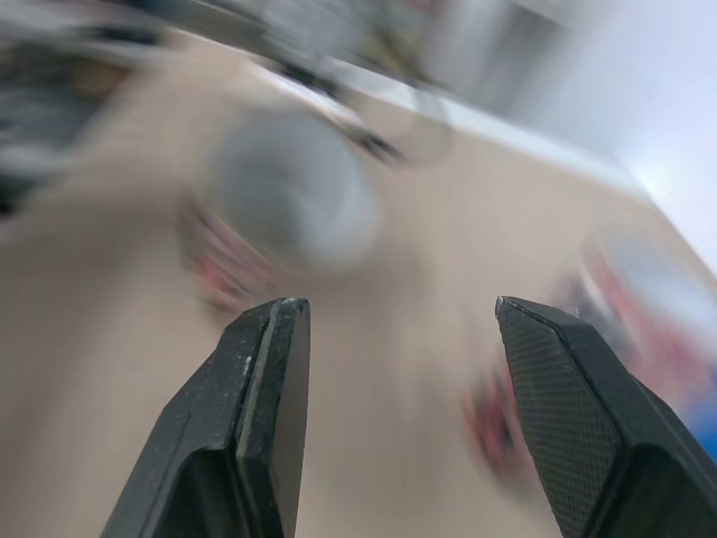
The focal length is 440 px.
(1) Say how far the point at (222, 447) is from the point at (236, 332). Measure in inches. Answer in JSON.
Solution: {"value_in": 0.9}
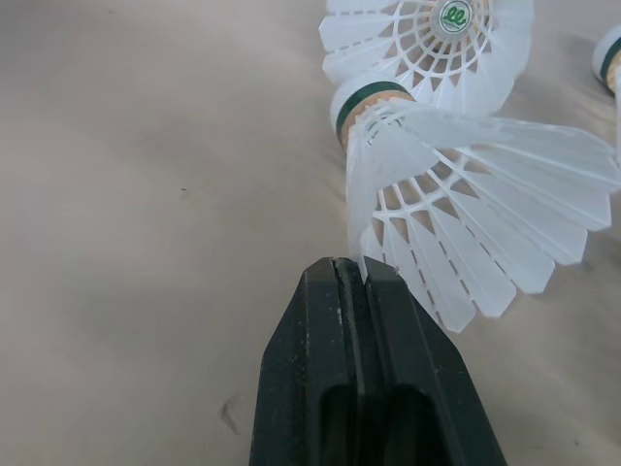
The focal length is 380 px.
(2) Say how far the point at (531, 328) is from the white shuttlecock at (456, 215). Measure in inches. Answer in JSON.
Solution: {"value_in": 1.6}
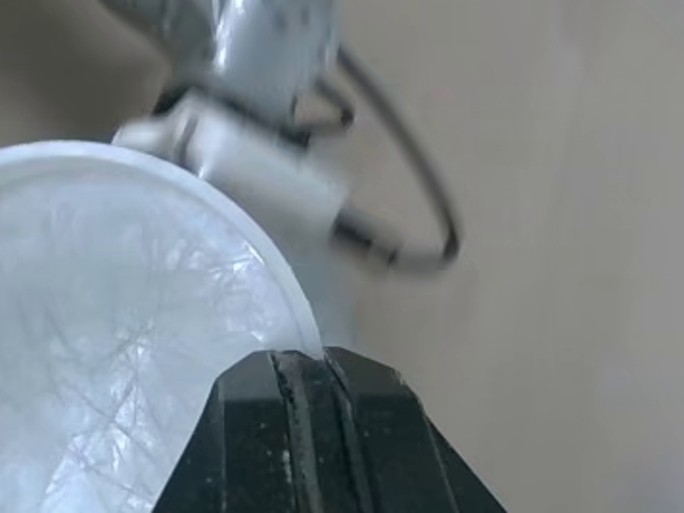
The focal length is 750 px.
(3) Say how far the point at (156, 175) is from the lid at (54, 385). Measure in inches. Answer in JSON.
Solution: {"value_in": 1.4}
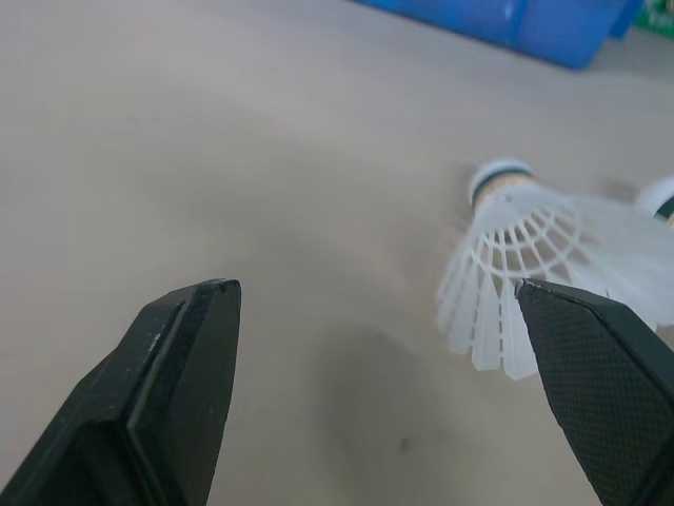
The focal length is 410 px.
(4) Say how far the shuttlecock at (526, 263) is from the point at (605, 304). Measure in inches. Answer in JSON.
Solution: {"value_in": 3.4}
